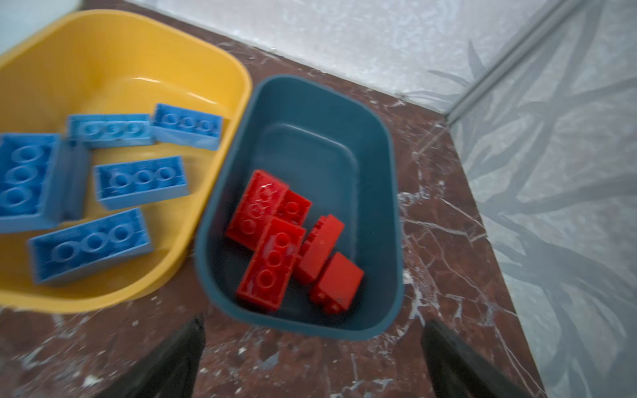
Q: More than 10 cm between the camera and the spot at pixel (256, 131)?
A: Yes
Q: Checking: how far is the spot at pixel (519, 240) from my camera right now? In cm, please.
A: I'd estimate 36.7 cm.
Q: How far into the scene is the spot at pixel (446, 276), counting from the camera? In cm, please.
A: The camera is 29.0 cm from the spot at pixel (446, 276).
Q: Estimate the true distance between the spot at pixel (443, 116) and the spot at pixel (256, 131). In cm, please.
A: Somewhere around 41.4 cm.
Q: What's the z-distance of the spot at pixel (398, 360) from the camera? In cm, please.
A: Its depth is about 22.3 cm.
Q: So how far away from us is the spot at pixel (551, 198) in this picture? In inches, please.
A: 13.3 in, roughly.
